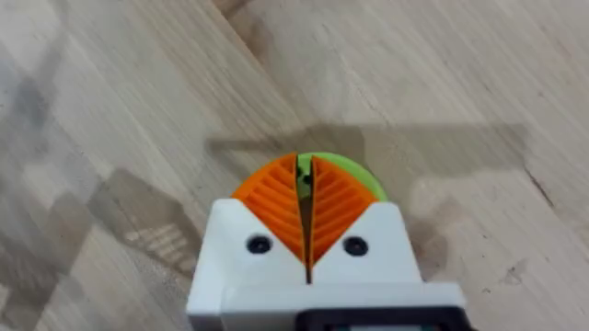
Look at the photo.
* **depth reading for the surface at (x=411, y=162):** 8.6 inches.
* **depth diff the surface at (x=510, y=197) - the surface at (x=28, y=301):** -1.4 inches.
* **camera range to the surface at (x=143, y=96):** 9.2 inches.
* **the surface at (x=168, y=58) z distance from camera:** 9.0 inches.
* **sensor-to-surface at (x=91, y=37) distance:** 9.2 inches.
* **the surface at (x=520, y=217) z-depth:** 8.4 inches.
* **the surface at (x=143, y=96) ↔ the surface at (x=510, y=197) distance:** 9.9 inches.
